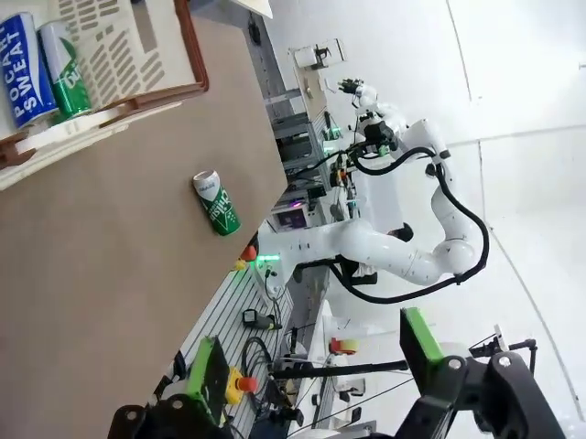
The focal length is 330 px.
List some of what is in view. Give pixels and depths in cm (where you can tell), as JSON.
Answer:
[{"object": "blue can", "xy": [23, 69]}, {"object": "green can", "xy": [217, 204], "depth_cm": 63.9}, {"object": "basket", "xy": [188, 57], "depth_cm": 29.3}]

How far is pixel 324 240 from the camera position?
1111 millimetres

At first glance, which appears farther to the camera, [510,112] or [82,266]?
[510,112]

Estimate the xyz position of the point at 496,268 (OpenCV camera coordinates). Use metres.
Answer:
(2.514, 0.399, 3.696)

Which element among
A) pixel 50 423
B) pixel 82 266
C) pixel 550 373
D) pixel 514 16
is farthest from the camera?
pixel 514 16

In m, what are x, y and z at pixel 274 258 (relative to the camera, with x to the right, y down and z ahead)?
(-0.088, 0.073, 1.136)

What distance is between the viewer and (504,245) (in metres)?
3.97

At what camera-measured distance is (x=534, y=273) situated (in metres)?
3.25

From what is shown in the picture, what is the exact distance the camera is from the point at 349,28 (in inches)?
142.13

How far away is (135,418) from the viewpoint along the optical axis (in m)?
0.08

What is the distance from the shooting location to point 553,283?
2927 millimetres

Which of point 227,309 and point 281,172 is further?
point 281,172

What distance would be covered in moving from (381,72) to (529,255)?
120.06 inches

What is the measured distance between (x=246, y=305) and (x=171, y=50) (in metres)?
0.90

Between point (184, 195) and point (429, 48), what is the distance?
4.17 meters

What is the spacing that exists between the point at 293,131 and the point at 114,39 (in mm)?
3056

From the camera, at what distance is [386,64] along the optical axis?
374.9cm

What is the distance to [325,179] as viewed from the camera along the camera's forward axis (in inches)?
130.18
